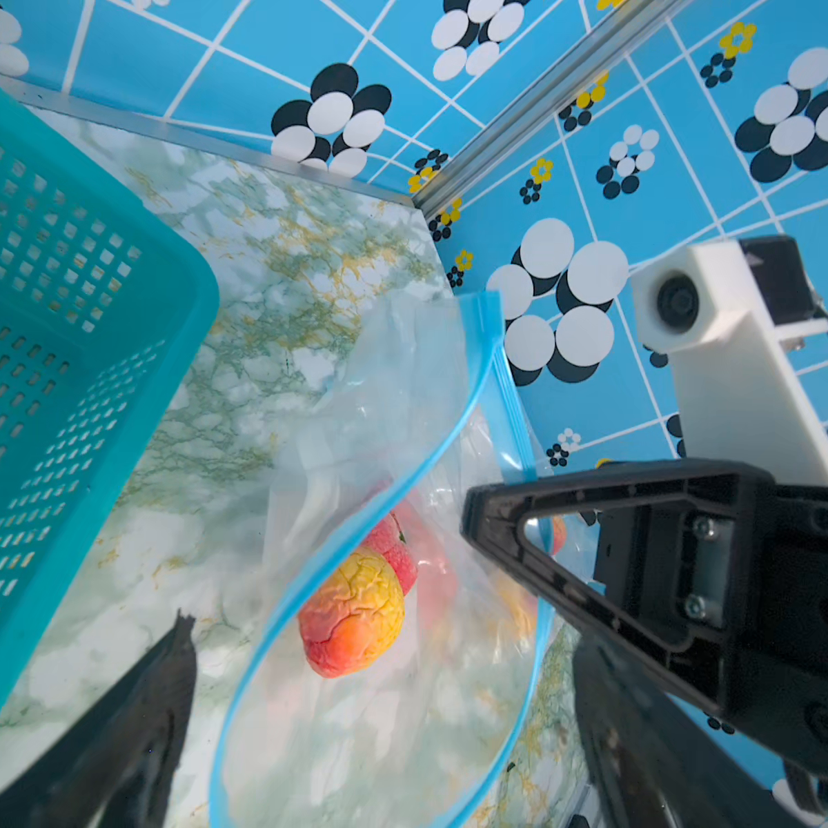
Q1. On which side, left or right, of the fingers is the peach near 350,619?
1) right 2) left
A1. 2)

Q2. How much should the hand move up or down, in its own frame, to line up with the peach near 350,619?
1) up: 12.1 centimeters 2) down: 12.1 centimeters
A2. 2)

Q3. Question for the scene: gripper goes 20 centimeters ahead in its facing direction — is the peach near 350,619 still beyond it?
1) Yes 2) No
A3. 2)

